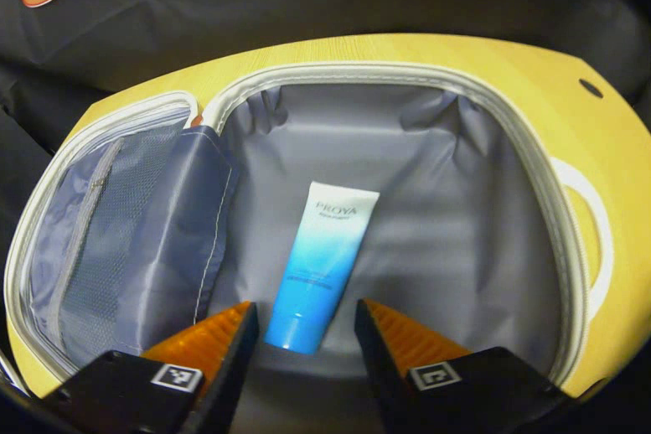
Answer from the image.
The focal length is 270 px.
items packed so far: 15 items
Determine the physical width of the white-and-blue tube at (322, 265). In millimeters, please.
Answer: 37 millimetres.
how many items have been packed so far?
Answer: 15 items have been packed so far.
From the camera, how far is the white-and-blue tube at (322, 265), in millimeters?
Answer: 145 millimetres.
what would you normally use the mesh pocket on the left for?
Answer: holding small items
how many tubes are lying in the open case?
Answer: there is one tube in the case.
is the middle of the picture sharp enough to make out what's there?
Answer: yes, fairly clear
